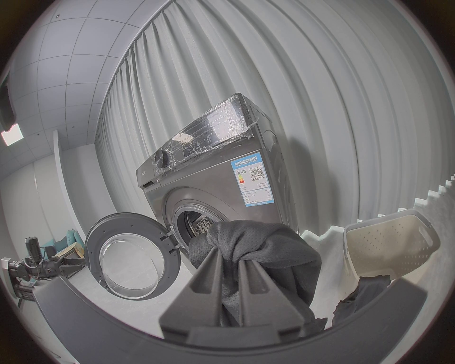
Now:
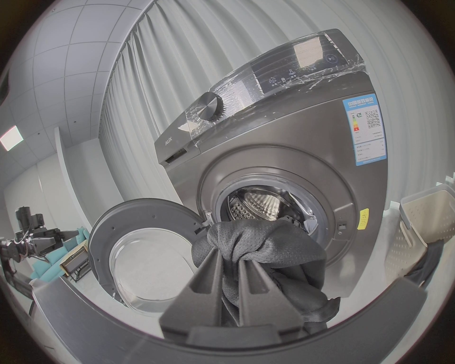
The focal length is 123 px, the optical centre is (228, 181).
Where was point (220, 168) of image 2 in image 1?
[173, 197]
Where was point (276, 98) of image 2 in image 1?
[192, 160]
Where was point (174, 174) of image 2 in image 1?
[148, 196]
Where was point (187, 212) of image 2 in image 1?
[155, 224]
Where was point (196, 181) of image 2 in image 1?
[161, 203]
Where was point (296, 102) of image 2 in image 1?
[203, 163]
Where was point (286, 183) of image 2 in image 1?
[208, 212]
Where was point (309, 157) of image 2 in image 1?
[216, 198]
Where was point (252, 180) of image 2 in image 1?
[190, 207]
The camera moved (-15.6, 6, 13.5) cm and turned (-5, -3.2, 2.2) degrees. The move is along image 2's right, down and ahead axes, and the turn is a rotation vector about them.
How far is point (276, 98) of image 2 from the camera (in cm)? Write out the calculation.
Match in image 1: (192, 160)
Lens distortion: too large to triangulate
Estimated depth ≈ 17.1 cm
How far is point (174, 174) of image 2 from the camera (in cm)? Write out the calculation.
Match in image 1: (148, 196)
Lens distortion: too large to triangulate
Estimated depth ≈ 41.3 cm
